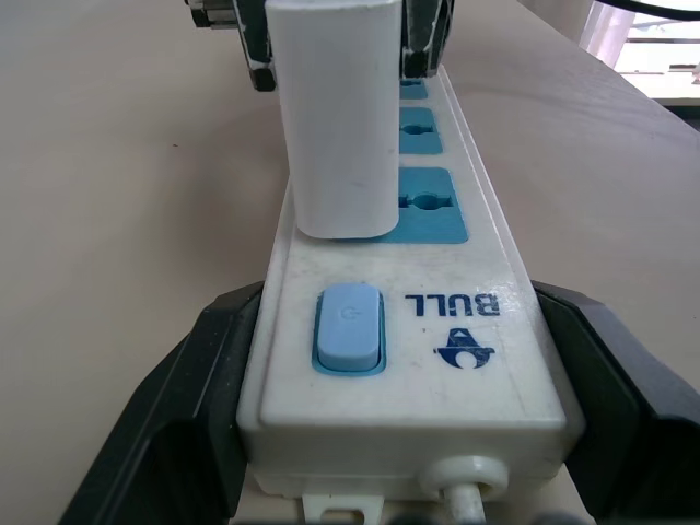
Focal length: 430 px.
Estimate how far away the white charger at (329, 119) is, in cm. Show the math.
Actual size ≈ 2.2 cm
Edges: (282, 119), (398, 119)
Size in the image = 398 - 282 = 116 px
Distance = focal length × actual size / size in the image = 430 × 2.2 / 116 = 8.2 cm
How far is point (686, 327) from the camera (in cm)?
12.6
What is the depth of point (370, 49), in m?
0.069
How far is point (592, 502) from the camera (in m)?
0.069
